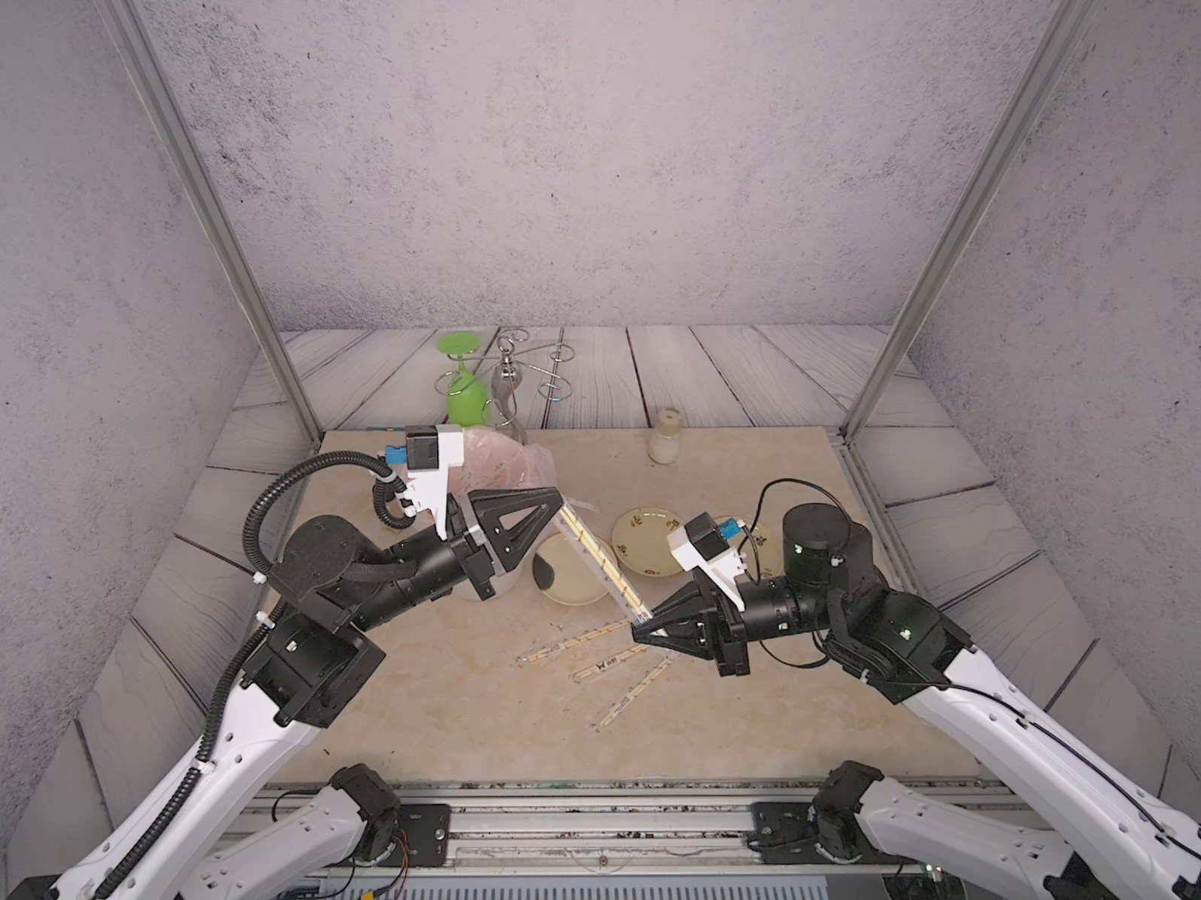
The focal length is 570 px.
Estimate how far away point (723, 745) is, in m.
0.823
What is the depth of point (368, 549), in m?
0.428
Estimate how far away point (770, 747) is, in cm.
82.2
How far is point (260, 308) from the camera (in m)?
1.017
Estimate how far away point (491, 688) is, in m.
0.881
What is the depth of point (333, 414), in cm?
124.7
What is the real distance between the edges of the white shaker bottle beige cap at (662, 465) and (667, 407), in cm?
13.1
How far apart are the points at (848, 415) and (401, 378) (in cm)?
96.4
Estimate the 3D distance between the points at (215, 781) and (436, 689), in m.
0.487
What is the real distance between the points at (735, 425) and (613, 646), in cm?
60.6
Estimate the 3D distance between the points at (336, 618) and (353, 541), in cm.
7.0
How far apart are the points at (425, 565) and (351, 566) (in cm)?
7.8
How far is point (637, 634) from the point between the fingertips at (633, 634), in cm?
0.7
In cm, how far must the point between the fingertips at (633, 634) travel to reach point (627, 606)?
3.3
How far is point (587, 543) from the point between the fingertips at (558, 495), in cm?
5.5
